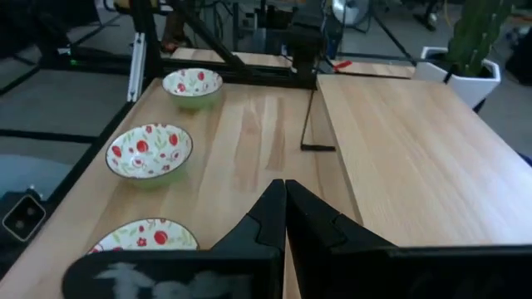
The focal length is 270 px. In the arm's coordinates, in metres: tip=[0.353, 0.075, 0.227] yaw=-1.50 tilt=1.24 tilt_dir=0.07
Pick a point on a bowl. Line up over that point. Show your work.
Bowl: pixel (148, 153)
Where the gripper would land: below the picture
Offset right in the picture ≈ -0.200 m
Offset up in the picture ≈ 0.260 m
Picture right, in the arm's axes = (cos(yaw), sin(yaw)) = (cos(-1.50), sin(-1.50)) = (0.071, -0.997)
Picture up, in the arm's axes = (-sin(yaw), cos(yaw)) = (0.997, 0.071)
Move = offset right × picture right + offset up × picture up = -0.200 × (0.071, -0.997) + 0.260 × (0.997, 0.071) = (0.245, 0.218) m
Target = tip + move = (0.353, 0.075) + (0.245, 0.218) = (0.598, 0.293) m
Length of the move = √(0.245² + 0.218²) = 0.328 m
Lined up already (within 0.02 m)? 0.328 ≥ 0.02, so no
